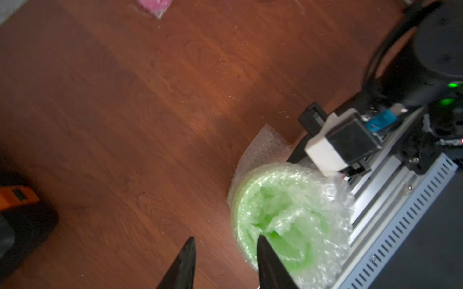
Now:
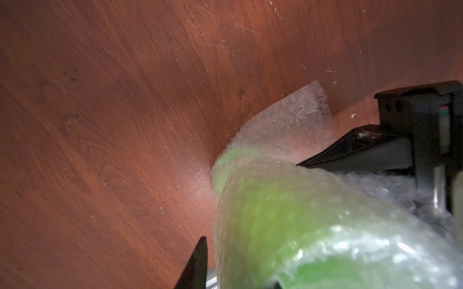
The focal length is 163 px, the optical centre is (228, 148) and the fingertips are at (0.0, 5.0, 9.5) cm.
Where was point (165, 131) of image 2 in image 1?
[192, 184]
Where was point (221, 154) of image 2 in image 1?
[230, 187]
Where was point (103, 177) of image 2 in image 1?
[161, 228]
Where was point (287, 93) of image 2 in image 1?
[258, 135]
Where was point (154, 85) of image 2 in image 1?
[181, 160]
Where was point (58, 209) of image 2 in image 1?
[137, 260]
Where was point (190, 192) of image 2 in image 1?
[218, 222]
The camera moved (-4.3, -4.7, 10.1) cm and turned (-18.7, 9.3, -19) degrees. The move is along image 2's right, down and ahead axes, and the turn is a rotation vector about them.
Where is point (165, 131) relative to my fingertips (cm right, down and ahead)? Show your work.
In image 1: (192, 184)
Lens distortion: small, but non-square pixels can throw off triangulation
Depth ≈ 19.4 cm
Right of the camera = (x - centre x) * depth / focal length = (165 - 228) * 19.4 / 163 = -7.5 cm
Down from the camera = (y - centre y) * depth / focal length = (131 - 148) * 19.4 / 163 = -2.0 cm
From the fingertips = (right, down, depth) - fingertips = (-7.5, -2.0, 19.4) - (0.0, 5.0, 9.5) = (-7.5, -7.0, 9.9) cm
Between the fingers? no
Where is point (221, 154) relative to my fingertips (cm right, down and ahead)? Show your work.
In image 1: (230, 187)
Lens distortion: small, but non-square pixels can throw off triangulation
Depth ≈ 21.2 cm
Right of the camera = (x - centre x) * depth / focal length = (221 - 228) * 21.2 / 163 = -0.9 cm
Down from the camera = (y - centre y) * depth / focal length = (154 - 148) * 21.2 / 163 = 0.8 cm
From the fingertips = (right, down, depth) - fingertips = (-0.9, 0.8, 21.2) - (0.0, 5.0, 9.5) = (-0.9, -4.2, 11.7) cm
Between the fingers? no
